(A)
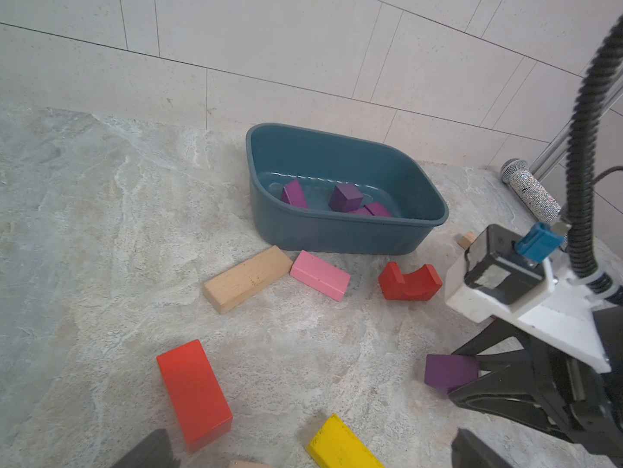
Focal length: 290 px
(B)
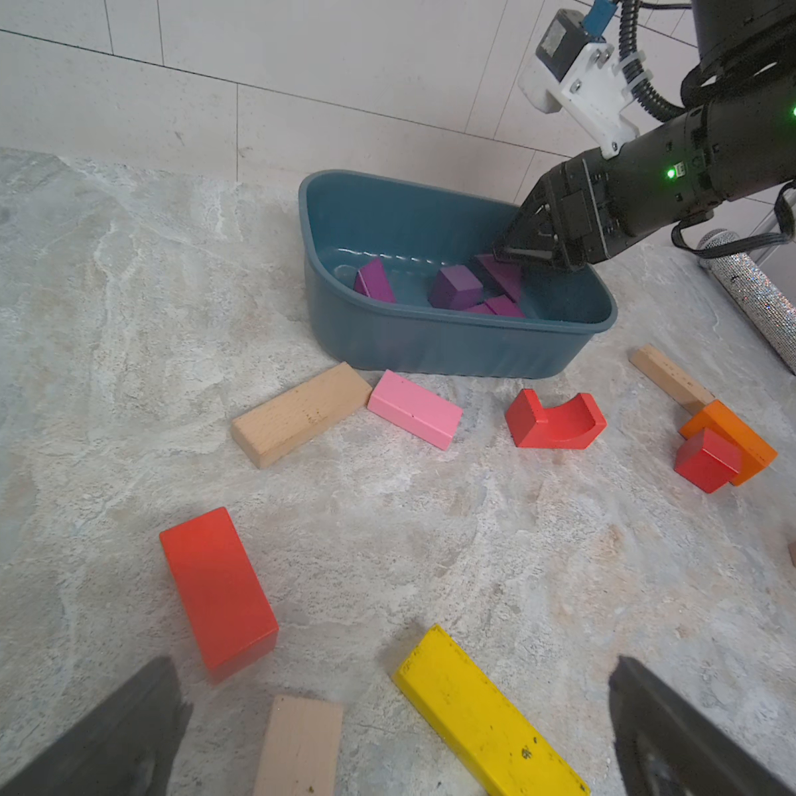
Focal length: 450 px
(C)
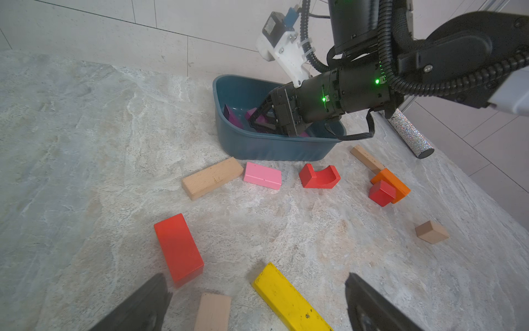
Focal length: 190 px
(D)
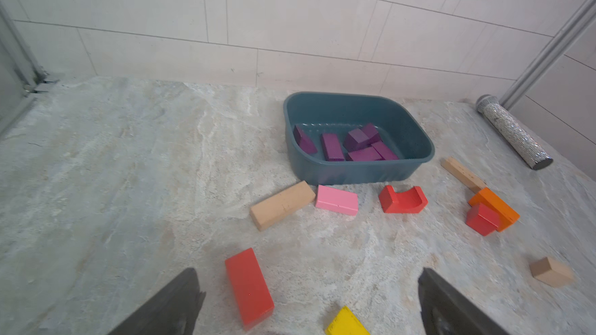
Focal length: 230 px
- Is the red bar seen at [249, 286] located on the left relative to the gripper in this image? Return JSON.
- {"value": true}
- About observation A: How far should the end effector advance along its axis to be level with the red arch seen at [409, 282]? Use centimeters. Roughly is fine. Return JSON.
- {"value_cm": 22}
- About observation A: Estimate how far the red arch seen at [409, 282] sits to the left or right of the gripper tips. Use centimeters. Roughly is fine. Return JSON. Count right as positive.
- {"right_cm": 11}
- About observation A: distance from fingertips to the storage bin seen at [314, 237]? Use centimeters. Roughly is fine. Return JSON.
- {"value_cm": 25}
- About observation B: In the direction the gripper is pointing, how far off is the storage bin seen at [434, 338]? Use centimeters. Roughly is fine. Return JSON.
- {"value_cm": 24}
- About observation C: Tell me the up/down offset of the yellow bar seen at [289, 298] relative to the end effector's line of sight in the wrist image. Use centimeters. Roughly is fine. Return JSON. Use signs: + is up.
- {"up_cm": -12}
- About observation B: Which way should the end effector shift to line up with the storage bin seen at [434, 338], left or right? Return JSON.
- {"value": "right"}
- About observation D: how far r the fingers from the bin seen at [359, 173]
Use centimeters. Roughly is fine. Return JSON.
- {"value_cm": 24}
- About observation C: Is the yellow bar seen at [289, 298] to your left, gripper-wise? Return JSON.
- {"value": false}
